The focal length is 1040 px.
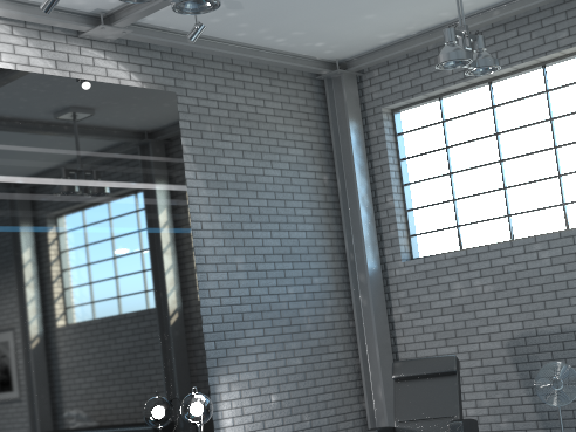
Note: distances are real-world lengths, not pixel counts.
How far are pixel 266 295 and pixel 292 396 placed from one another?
3.03ft

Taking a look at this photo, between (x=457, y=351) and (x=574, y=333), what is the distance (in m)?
1.19

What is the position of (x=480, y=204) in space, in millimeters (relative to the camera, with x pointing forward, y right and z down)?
(9478, 1763, -106)

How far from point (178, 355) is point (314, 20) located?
3007mm

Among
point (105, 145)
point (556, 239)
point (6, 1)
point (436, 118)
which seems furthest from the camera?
point (436, 118)

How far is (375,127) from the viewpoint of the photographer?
10084 millimetres

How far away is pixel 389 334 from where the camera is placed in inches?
385

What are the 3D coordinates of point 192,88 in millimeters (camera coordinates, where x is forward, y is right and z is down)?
(8944, -815, -1088)

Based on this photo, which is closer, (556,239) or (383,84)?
(556,239)

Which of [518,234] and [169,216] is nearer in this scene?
[169,216]

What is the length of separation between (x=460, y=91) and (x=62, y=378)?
4.57 metres

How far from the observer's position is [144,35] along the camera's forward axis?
27.3 feet

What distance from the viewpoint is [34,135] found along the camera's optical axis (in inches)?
295

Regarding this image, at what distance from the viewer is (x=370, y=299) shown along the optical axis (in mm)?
9704

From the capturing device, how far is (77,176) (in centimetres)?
771

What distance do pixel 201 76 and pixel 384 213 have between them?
2252 millimetres

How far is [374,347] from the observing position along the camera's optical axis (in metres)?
9.77

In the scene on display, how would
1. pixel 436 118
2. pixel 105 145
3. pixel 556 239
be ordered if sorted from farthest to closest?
pixel 436 118 → pixel 556 239 → pixel 105 145

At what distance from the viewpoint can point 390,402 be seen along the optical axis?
9617 millimetres

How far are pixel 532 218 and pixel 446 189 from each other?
95 centimetres

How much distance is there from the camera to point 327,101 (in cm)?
1011

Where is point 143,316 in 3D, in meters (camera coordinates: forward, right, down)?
(7.91, -1.10, 0.77)

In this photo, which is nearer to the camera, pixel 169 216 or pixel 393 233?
pixel 169 216
